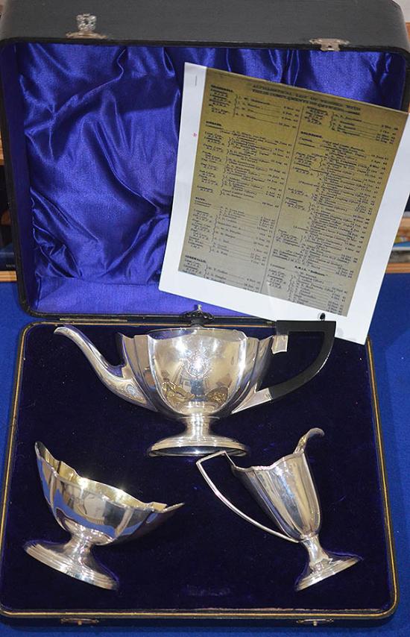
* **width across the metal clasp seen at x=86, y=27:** 0.03 metres
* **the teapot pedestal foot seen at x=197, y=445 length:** 0.09 metres
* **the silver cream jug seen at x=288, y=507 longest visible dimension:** 0.15 metres
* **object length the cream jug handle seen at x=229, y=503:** 0.12 metres
